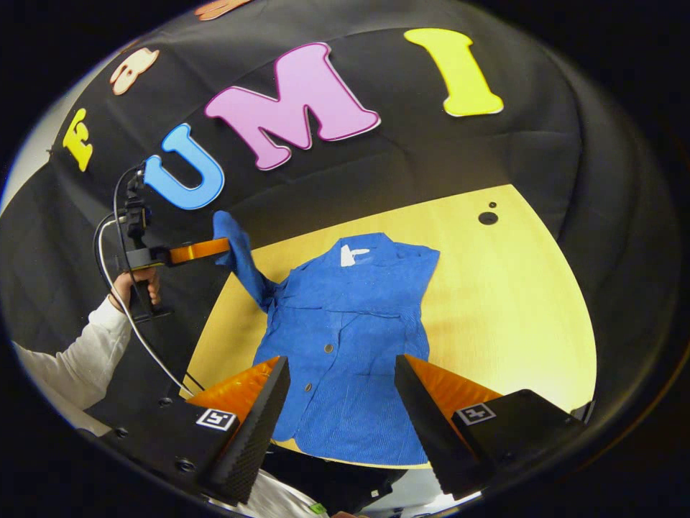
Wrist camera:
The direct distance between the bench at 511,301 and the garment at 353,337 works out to 32.9 cm.
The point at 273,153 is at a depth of 51.6 cm.
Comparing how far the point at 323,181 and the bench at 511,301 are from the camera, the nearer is the bench at 511,301.
